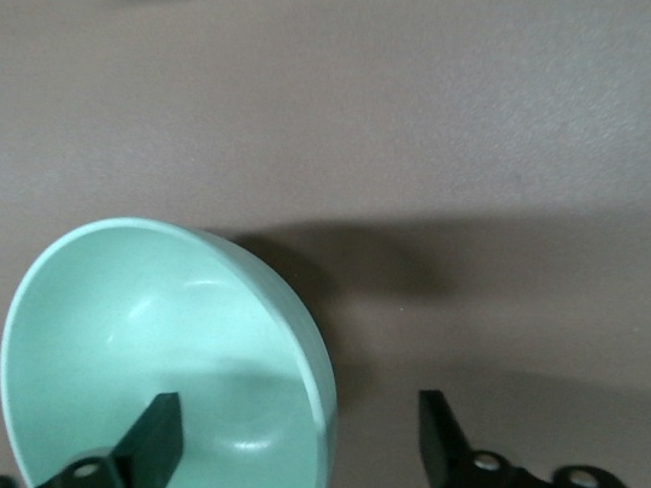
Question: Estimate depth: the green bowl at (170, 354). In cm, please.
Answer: about 20.9 centimetres

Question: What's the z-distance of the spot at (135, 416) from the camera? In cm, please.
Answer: about 21.0 centimetres

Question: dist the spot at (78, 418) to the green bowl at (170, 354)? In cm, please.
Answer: about 4.6 centimetres

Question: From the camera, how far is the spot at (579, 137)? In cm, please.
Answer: about 14.6 centimetres

